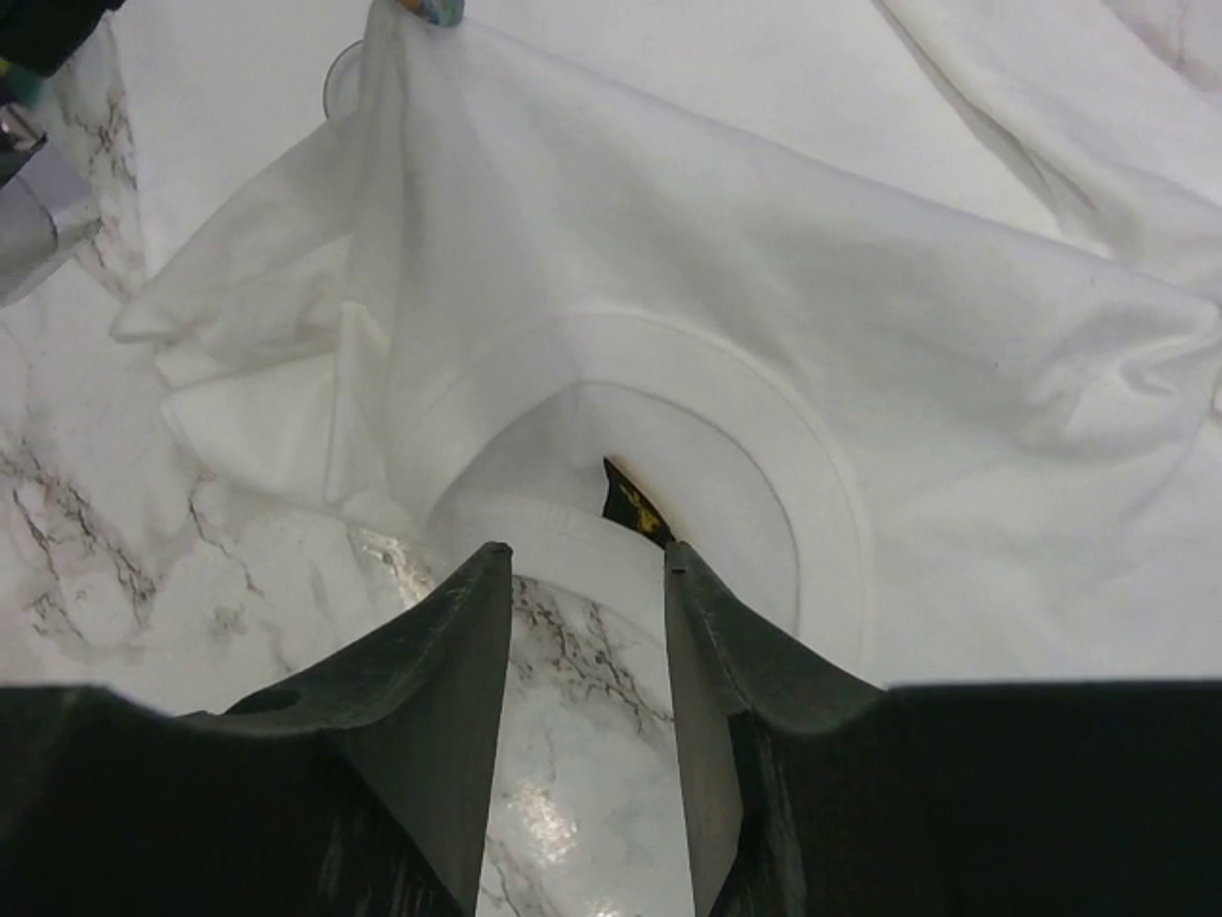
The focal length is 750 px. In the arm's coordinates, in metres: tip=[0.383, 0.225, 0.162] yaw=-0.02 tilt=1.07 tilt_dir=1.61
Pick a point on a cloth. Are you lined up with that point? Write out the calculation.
Cloth: pixel (579, 243)
Going straight down, the gripper lands at: (637, 587)
Gap right in the image ≈ -0.016 m
Gap up in the image ≈ 0.121 m
Image right, in the arm's axes = (cos(yaw), sin(yaw)) = (cos(-0.02), sin(-0.02)) = (1.000, -0.020)
Image up, in the arm's axes = (-sin(yaw), cos(yaw)) = (0.020, 1.000)
Move = gap right × image right + gap up × image up = -0.016 × (1.000, -0.020) + 0.121 × (0.020, 1.000) = (-0.014, 0.121) m
Target = tip + move = (0.383, 0.225) + (-0.014, 0.121) = (0.369, 0.346) m
Distance to move = √((-0.014)² + 0.121²) = 0.122 m
Lined up (within 0.02 m)? 0.122 ≥ 0.02, so no
